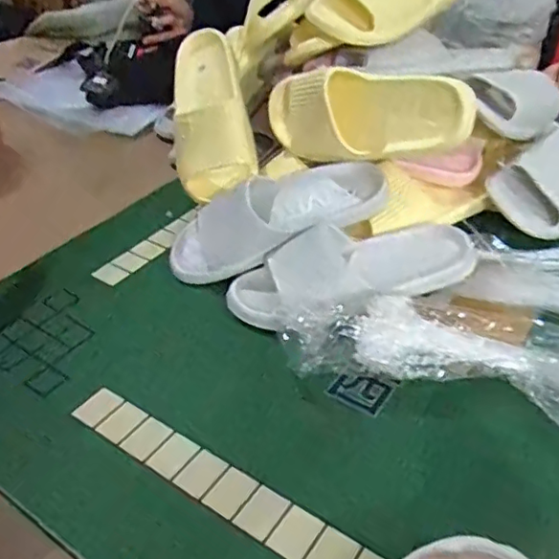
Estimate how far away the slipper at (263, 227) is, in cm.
68.3
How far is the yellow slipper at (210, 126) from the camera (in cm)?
76.3
